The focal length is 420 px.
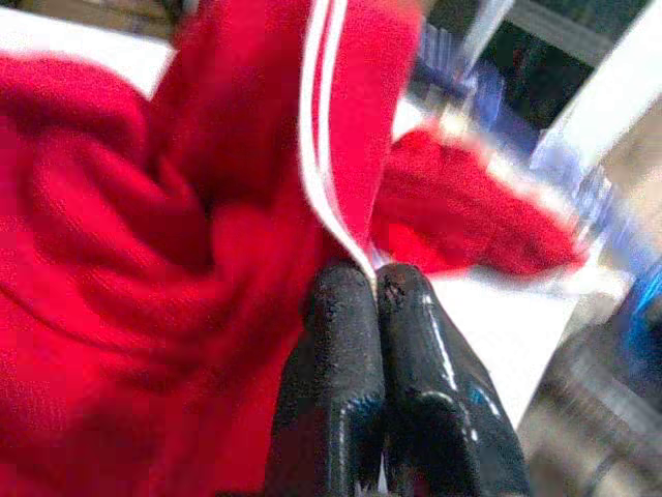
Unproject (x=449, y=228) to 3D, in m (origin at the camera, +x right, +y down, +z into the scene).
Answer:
(0.142, -0.023, 0.505)

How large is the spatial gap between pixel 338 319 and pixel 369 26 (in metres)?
0.070

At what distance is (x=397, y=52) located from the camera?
0.327ft

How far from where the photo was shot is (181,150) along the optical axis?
0.425ft

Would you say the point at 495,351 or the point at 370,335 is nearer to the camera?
the point at 370,335

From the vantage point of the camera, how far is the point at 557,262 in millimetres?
556

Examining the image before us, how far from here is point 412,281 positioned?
7.7 cm

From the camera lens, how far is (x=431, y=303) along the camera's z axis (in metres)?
0.072

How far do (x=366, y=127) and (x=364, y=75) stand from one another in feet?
0.040

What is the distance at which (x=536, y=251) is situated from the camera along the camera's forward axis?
54.5 cm

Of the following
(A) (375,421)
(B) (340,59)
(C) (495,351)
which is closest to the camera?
(A) (375,421)

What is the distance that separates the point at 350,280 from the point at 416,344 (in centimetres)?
1.9

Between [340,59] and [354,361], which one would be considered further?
[340,59]

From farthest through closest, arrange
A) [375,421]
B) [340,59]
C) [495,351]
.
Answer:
1. [495,351]
2. [340,59]
3. [375,421]

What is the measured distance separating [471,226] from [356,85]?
44.5 cm

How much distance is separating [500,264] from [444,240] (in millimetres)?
93

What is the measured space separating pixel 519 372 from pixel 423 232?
186mm

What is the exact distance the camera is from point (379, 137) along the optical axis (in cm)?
10.1

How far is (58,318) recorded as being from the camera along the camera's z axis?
0.118 m

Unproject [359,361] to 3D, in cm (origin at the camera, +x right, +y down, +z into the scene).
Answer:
(0.4, 1.7, 6.1)

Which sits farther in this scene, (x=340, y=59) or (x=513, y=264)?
(x=513, y=264)

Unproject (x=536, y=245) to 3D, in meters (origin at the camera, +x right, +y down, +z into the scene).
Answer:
(0.267, -0.002, 0.543)

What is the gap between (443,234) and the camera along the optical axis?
50.6cm
